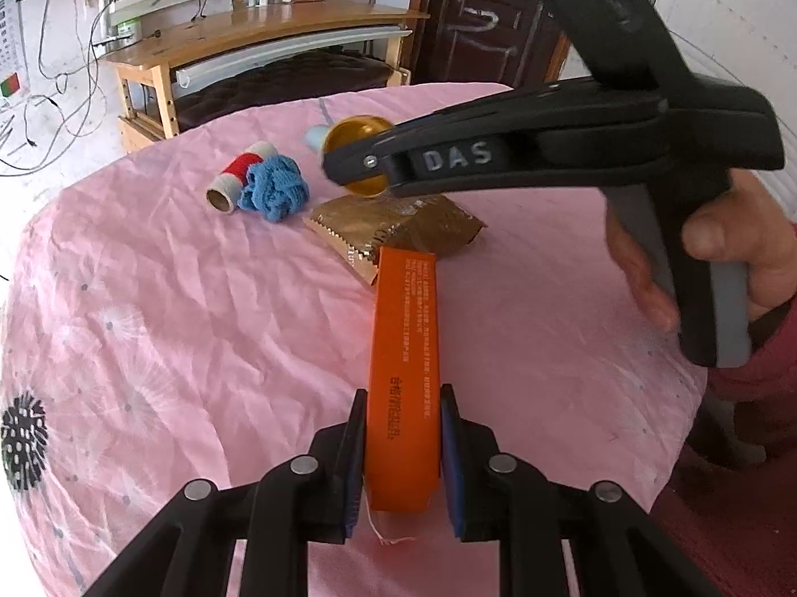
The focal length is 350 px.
### Would pulling the blue yarn wad to the left bring it closer to the centre of the photo?
[1] no
[2] yes
[1] no

### Swinging the camera left or right: which one points it more away from the blue yarn wad?
[1] right
[2] left
[1] right

